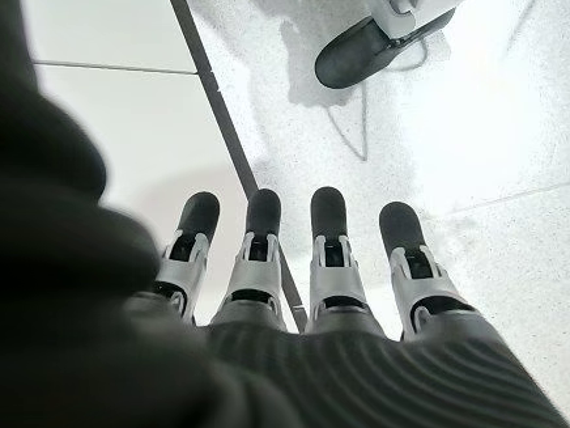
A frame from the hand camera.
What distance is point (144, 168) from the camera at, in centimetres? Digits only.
38.2
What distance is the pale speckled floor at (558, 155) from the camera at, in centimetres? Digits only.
49.1
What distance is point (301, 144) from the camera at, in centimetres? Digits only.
59.0
